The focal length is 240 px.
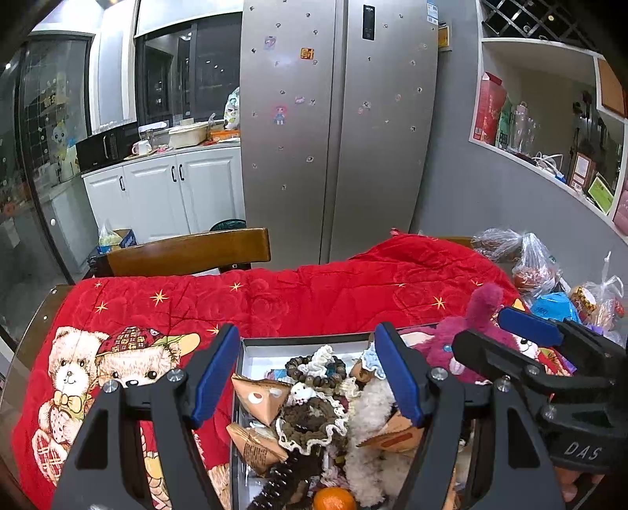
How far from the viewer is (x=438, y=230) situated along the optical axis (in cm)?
110.9

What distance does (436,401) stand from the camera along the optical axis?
0.207 feet

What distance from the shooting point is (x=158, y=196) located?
1374 mm

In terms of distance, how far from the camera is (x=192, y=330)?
0.30 metres

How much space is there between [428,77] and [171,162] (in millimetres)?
1534

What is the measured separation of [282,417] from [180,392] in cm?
14.8

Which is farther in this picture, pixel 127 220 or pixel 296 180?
pixel 127 220

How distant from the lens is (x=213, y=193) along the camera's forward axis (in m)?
1.45

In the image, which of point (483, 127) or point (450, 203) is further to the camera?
point (450, 203)

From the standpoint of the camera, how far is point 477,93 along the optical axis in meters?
0.63

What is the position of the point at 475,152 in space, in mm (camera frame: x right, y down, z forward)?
(702, -461, 756)

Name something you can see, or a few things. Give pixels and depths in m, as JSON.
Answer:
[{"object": "red bear blanket", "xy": [314, 294], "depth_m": 0.360}, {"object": "tray", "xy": [251, 351], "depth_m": 0.256}, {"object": "fridge", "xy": [338, 130], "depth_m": 0.940}]

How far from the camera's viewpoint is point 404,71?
2.514ft

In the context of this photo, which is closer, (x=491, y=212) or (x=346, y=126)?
(x=491, y=212)

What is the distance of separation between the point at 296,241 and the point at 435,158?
0.86 meters

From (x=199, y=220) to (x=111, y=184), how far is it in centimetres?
76.7

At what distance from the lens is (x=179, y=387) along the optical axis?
0.221 ft

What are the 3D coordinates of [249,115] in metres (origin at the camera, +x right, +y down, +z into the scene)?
(-0.247, -0.614, 0.857)
